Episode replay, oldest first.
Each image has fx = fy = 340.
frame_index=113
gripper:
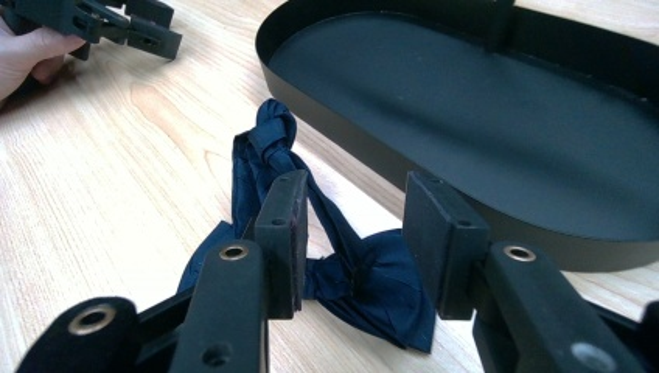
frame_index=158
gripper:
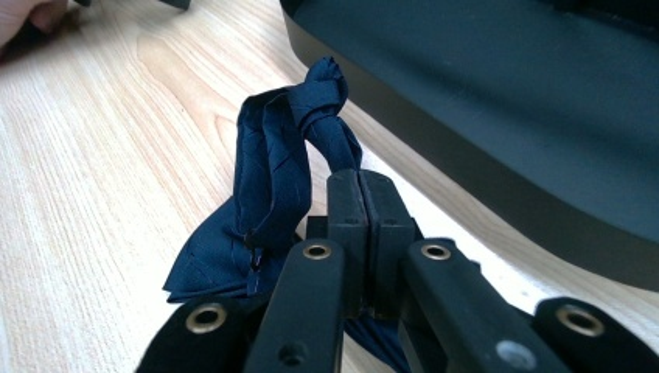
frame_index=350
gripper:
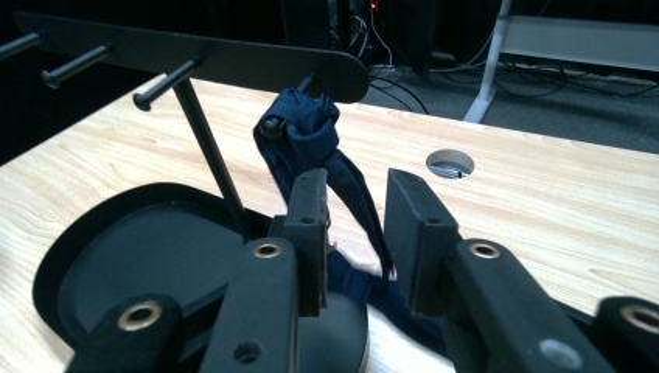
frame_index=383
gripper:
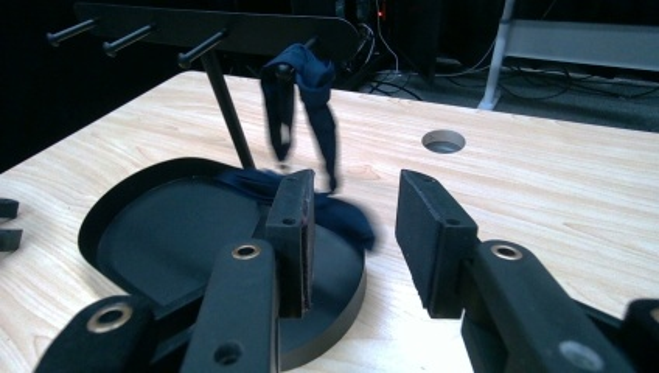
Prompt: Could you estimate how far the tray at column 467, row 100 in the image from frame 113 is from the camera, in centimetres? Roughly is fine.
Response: 22 centimeters

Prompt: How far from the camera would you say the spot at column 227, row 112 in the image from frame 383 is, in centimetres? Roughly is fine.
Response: 28 centimeters

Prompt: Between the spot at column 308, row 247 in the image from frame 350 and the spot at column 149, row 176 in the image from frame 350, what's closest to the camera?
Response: The spot at column 308, row 247 in the image from frame 350

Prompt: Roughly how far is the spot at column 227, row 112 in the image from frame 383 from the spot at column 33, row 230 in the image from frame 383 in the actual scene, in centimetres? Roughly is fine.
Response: 29 centimeters

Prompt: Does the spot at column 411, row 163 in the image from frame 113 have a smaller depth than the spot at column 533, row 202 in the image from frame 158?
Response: No

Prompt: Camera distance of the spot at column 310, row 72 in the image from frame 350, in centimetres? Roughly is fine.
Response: 15 centimeters

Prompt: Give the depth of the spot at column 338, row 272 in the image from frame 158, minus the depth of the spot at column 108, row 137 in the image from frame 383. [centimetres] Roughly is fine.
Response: -45 centimeters

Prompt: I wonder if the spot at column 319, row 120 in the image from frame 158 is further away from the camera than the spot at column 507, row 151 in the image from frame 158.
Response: No

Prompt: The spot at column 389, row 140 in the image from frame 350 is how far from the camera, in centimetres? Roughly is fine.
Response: 40 centimeters

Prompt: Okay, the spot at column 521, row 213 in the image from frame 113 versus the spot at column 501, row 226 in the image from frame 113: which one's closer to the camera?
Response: The spot at column 501, row 226 in the image from frame 113

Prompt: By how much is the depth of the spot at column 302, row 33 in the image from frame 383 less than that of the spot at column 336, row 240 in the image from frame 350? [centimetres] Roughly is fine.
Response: 11 centimeters

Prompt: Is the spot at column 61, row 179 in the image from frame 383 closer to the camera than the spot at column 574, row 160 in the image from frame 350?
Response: No

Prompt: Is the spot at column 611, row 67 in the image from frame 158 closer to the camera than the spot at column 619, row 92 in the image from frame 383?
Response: Yes

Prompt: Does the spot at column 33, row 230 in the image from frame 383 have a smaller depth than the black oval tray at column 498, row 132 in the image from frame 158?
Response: No

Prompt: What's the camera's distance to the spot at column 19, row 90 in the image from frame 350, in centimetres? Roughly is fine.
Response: 77 centimeters

